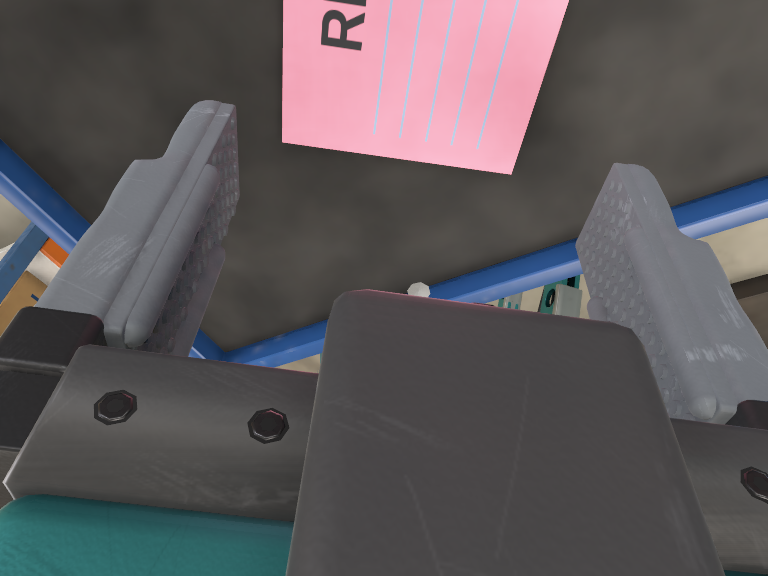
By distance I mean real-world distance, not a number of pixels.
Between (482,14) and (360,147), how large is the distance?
54 mm

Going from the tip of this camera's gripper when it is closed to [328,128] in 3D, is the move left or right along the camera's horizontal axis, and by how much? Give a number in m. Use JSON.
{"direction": "left", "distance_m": 0.027}

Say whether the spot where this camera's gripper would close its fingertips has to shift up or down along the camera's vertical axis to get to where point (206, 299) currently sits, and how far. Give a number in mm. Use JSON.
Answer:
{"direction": "down", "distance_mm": 31}

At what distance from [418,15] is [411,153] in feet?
0.14

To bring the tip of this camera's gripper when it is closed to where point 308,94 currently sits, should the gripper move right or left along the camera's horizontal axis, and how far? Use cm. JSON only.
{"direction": "left", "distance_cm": 3.2}

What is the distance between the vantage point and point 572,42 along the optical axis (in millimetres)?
166

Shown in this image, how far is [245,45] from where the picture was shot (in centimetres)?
17.1

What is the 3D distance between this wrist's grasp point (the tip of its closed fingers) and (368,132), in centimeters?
3.9

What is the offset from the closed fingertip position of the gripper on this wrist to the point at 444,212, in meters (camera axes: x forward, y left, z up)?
(0.054, -0.012, -0.002)

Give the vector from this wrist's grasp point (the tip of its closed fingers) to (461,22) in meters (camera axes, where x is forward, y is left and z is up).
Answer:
(0.006, -0.012, 0.044)

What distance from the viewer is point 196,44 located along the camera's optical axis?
0.17 m

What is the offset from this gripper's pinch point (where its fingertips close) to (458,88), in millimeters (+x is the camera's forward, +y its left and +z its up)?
(19, -13, 31)

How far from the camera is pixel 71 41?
17.3cm

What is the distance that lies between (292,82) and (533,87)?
7.2cm

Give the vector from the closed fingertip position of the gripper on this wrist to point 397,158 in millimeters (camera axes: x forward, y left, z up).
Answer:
(37, 5, 14)

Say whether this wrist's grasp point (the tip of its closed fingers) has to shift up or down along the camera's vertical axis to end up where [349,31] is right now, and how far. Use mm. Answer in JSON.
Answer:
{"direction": "up", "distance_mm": 43}

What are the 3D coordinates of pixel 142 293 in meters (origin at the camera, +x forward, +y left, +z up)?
(0.095, 0.039, -0.001)

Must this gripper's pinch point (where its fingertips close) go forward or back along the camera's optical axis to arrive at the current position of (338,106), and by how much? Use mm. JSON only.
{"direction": "forward", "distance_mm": 25}

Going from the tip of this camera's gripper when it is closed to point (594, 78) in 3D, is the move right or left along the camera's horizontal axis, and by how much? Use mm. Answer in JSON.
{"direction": "right", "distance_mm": 53}

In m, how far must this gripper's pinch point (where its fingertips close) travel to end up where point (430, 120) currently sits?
0.04
